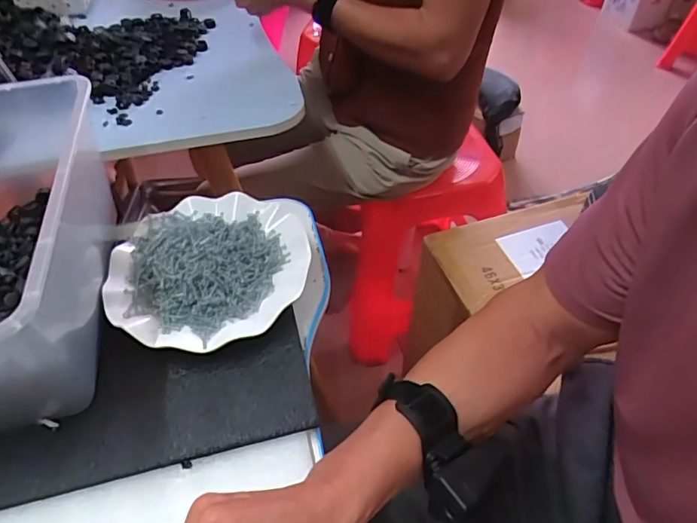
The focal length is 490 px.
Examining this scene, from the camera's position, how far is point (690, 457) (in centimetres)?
31.0

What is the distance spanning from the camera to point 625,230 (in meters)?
0.320

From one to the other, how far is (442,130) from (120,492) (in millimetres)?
634

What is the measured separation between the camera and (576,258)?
14.27 inches

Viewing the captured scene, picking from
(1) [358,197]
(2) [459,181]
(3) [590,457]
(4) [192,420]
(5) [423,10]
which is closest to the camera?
(4) [192,420]

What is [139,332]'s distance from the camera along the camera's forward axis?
0.408 meters

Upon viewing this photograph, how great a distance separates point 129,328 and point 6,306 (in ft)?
0.348

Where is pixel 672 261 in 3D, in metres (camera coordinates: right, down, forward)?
(0.195, 0.000, 0.295)

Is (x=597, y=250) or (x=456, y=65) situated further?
(x=456, y=65)

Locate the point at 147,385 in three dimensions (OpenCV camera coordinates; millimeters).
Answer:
(-162, 100, 395)

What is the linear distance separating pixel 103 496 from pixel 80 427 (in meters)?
0.056

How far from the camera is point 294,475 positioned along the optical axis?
36.3 centimetres

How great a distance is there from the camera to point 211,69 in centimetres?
66.8

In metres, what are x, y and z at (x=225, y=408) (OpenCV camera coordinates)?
(-0.095, 0.115, 0.382)

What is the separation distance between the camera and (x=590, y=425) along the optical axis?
0.452m

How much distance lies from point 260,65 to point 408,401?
1.647ft

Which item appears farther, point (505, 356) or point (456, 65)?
point (456, 65)

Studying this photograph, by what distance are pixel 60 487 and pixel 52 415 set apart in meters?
0.053

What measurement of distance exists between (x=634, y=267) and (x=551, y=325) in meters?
0.086

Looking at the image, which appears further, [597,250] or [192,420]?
[192,420]

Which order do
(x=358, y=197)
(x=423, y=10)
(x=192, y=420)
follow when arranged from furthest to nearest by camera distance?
1. (x=358, y=197)
2. (x=423, y=10)
3. (x=192, y=420)

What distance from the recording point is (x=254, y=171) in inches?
31.03

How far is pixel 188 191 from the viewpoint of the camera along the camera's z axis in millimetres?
1720
